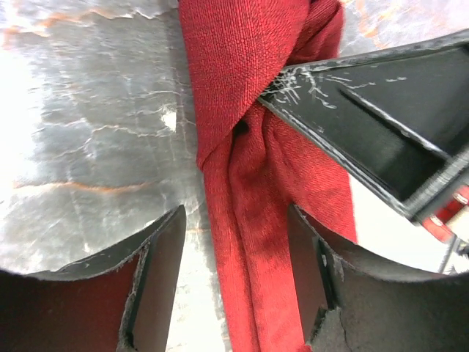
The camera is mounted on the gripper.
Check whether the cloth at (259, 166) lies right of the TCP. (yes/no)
yes
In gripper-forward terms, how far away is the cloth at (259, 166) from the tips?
0.023 meters
